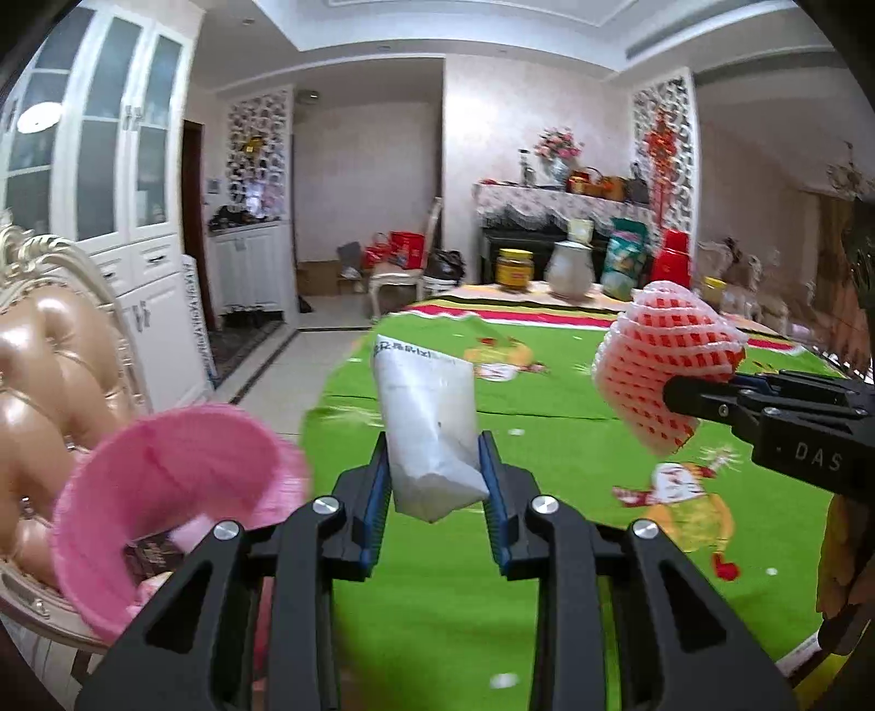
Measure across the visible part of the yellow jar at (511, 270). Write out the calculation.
True size ≈ 9.8 cm
Edge pixels: (496, 270), (533, 270)
Size in the image = 533 - 496 = 37 px
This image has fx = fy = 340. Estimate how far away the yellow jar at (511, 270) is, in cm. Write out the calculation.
Depth = focal length · true size / size in the image = 340 · 9.8 / 37 = 90.1 cm
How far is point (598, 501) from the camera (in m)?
0.228
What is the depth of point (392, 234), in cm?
286.1
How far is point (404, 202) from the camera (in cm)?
357.0
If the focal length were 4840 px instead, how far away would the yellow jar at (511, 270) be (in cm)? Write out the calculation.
Depth = focal length · true size / size in the image = 4840 · 9.8 / 37 = 1281.9 cm
